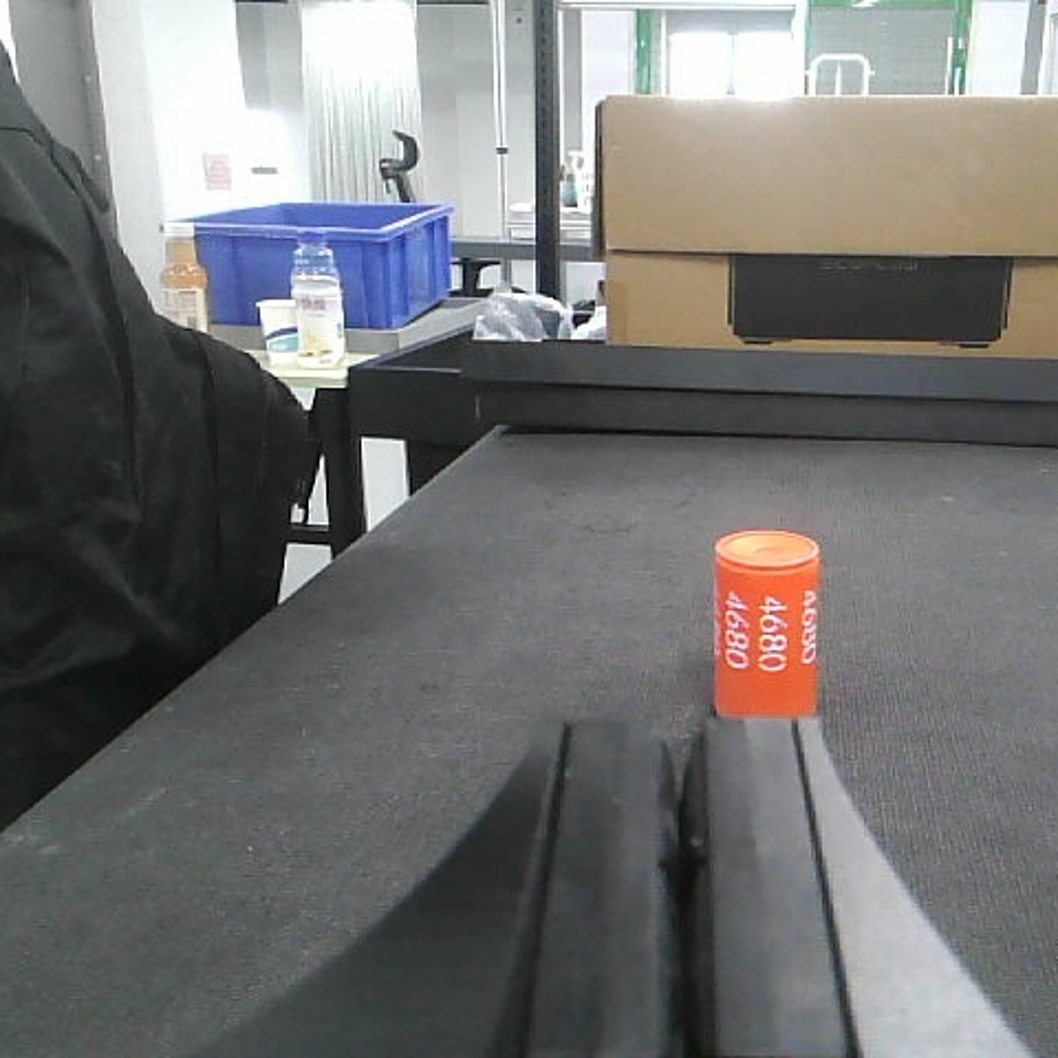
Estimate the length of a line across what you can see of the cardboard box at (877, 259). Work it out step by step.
Real span ≈ 21.4 cm
Endpoints: (877, 98), (877, 351)
Apparent span = 351 - 98 = 253 px
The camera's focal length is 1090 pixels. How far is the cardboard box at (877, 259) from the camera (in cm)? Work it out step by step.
Distance = focal length × real span / apparent span = 1090 × 21.4 / 253 = 92.2 cm
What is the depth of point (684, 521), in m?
0.755
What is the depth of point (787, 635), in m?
0.460
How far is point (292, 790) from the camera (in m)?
0.439
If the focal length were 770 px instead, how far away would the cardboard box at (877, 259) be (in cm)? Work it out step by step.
Distance = focal length × real span / apparent span = 770 × 21.4 / 253 = 65.1 cm
